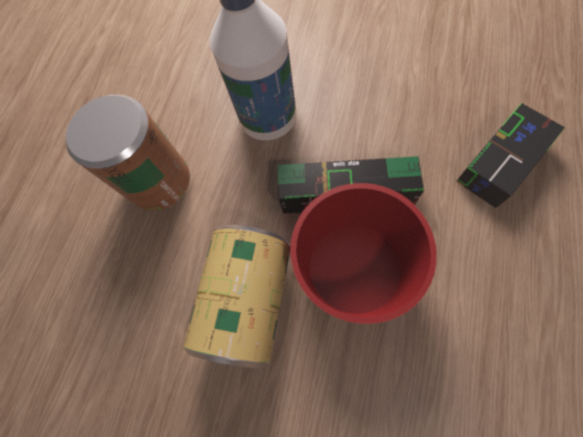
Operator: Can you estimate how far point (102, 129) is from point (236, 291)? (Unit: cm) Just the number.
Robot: 17.9
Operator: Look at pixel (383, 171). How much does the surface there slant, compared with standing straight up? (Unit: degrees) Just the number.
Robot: 90
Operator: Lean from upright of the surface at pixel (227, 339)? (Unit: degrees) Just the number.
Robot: 80
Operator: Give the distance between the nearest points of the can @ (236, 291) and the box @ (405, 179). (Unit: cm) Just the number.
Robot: 3.9
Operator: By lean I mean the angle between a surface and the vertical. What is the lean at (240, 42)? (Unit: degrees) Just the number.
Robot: 33
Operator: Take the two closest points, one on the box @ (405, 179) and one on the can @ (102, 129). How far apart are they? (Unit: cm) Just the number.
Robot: 10.5
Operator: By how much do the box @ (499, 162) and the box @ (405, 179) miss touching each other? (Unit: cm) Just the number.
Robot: 4.6
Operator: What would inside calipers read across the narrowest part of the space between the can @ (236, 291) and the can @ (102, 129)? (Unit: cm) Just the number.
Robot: 7.5
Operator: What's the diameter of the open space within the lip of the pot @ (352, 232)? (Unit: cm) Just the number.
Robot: 10.5
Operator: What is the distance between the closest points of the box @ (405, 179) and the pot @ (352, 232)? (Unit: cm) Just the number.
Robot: 0.8
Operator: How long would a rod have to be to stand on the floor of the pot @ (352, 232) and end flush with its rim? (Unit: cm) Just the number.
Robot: 7.5
